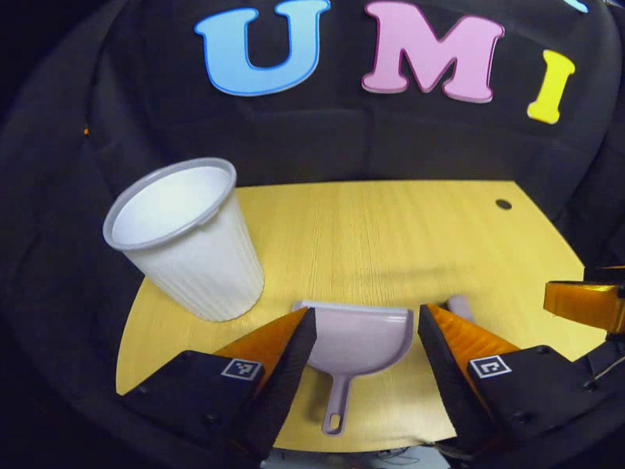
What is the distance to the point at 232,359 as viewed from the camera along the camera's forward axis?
0.087 metres

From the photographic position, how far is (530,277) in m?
0.361

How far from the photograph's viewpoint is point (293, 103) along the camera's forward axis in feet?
1.600

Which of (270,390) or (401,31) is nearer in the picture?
(270,390)

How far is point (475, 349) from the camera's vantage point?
0.269 feet

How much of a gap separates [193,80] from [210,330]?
60.3 centimetres

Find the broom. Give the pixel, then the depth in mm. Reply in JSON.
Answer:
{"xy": [461, 304], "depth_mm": 323}

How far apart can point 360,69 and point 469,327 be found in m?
0.538

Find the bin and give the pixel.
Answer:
(187, 236)

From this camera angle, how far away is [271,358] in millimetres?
97

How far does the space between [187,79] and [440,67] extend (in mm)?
577

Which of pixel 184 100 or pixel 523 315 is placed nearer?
pixel 523 315

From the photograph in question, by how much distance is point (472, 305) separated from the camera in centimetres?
35.4

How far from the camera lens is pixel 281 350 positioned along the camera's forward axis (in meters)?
0.104

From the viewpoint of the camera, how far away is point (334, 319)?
0.381 meters

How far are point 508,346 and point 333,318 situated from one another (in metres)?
0.324

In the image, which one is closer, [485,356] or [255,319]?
[485,356]

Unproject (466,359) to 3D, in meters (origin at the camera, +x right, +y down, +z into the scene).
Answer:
(0.059, 0.060, 0.077)

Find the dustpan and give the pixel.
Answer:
(357,335)

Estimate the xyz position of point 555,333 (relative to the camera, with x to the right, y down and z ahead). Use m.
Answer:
(0.420, 0.222, 0.260)
